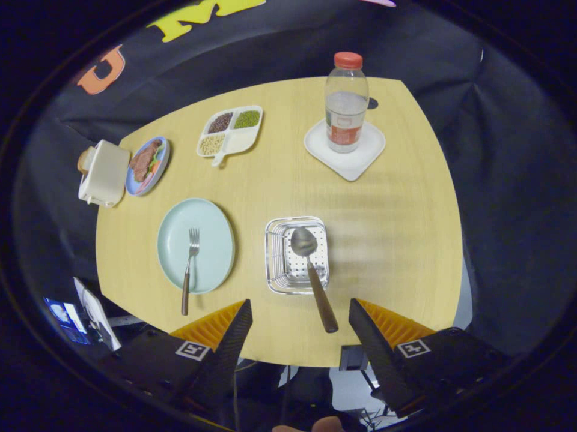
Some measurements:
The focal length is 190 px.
Relative to the camera, the white square coaster seen at (372, 150) sits at a depth of 309 mm.
In camera coordinates, the pale green plate seen at (216, 228) has a depth of 340 mm.
Along the optical axis, the divided dish seen at (245, 139) is offset behind the wooden table seen at (384, 240) by 98 mm.
The point at (253, 210) lies at roughly 340 mm from the camera.
